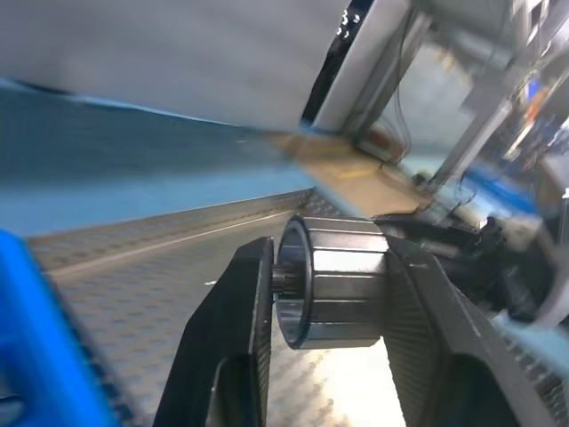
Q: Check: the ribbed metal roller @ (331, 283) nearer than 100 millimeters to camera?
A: Yes
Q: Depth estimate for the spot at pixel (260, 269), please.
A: ~79 millimeters
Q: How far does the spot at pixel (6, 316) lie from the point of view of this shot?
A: ~183 millimeters
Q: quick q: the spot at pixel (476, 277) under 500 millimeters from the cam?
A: Yes
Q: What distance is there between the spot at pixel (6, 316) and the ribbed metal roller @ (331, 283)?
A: ~193 millimeters
